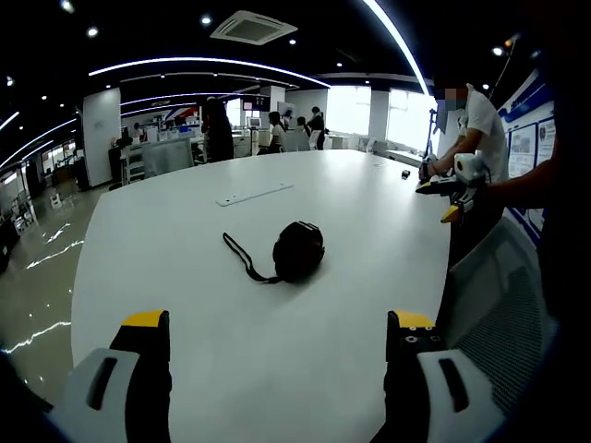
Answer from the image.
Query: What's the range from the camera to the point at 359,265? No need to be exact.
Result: ~35 cm
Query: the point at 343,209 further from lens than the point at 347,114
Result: no
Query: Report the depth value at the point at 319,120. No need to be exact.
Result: ~405 cm
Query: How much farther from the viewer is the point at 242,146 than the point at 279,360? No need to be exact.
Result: ~324 cm
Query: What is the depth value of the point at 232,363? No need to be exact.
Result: ~18 cm
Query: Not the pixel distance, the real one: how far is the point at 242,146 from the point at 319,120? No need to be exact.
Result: ~196 cm
